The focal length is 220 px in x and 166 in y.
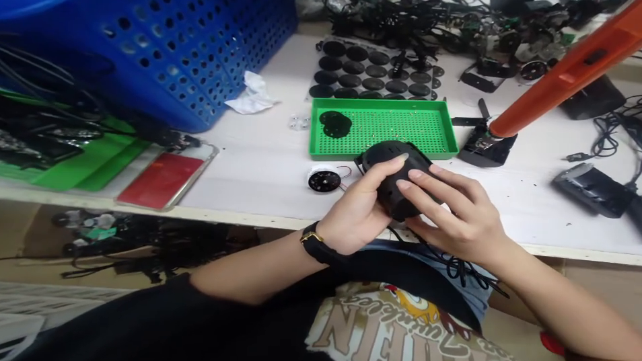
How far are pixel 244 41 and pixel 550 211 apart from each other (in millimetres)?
629

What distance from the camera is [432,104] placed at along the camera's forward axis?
1.244 ft

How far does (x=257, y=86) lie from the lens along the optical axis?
0.42m

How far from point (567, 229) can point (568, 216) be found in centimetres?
3.1

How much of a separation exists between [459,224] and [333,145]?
277mm

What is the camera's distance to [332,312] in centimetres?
19.3

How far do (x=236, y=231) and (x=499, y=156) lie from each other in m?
0.86

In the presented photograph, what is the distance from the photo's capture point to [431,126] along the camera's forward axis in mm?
368

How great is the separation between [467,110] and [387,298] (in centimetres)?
45.8

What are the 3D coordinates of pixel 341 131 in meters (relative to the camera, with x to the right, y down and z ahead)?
(0.039, -0.116, 0.392)

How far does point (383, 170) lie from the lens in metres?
0.21

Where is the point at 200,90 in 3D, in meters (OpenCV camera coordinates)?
(-0.165, -0.173, 0.378)

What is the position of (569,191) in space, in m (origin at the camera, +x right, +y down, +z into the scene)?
(0.410, 0.025, 0.266)

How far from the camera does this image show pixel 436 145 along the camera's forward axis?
35.2cm

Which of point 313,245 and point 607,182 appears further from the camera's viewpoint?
point 607,182

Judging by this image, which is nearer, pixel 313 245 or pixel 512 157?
pixel 313 245

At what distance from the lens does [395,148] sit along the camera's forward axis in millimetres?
235

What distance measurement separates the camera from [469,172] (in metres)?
0.33

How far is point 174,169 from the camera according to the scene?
0.47m

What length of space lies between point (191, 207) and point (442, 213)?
1.173 ft
